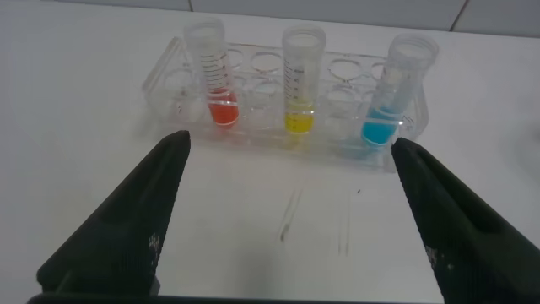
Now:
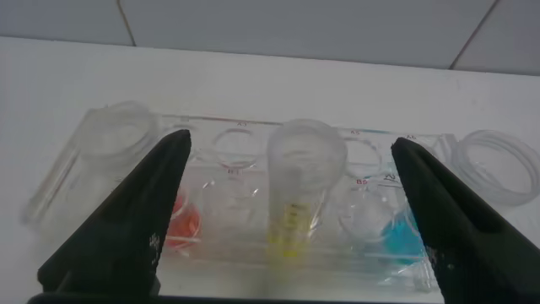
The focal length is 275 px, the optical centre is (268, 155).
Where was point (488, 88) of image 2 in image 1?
[476, 46]
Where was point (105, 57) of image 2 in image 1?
[166, 20]
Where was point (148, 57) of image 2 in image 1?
[198, 20]
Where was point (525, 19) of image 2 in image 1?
out of view
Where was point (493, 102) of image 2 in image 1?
[477, 57]
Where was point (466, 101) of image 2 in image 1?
[453, 55]
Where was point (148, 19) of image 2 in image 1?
out of view
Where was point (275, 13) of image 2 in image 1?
out of view
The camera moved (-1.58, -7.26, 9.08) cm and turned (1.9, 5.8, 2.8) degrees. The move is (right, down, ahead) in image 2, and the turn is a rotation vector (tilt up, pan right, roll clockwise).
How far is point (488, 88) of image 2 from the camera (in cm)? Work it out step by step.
Same point in image 1: (476, 46)
Lens distortion: small
Corrected for the turn = (476, 46) rotated by (-1.9, -5.8, -2.8) degrees = (428, 55)
Disparity in x = 428 - 488 = -60 px
Pixels from centre = 428 - 268 = 160 px
Depth = (focal length × move right - pixels from centre × move ahead) / disparity = (275 × (-1.58) - 160 × 9.08) / (-60) = (-434.5 - 1452.8) / (-60) = -1887.3 / (-60) = 31.5 cm
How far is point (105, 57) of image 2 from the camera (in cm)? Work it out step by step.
Same point in image 1: (166, 20)
Lens distortion: small
Corrected for the turn = (166, 20) rotated by (-1.9, -5.8, -2.8) degrees = (128, 31)
Disparity in y = 31 - 57 = -26 px
Pixels from centre = 31 - 155 = -124 px
Depth = (focal length × move down - pixels from centre × move ahead) / disparity = (275 × (-7.26) - (-124) × 9.08) / (-26) = (-1996.5 - (-1125.92)) / (-26) = -870.58 / (-26) = 33.5 cm
